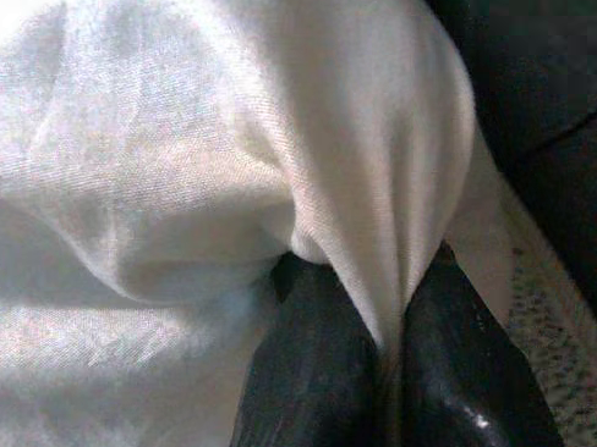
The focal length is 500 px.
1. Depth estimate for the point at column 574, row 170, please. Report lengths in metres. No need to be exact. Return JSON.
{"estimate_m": 0.25}
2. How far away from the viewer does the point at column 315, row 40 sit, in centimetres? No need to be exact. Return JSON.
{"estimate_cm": 7}
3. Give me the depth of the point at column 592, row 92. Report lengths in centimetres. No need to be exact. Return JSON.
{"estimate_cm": 23}
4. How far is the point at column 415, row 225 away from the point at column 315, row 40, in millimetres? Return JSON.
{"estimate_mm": 30}
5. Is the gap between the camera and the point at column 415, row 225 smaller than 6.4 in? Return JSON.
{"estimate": true}
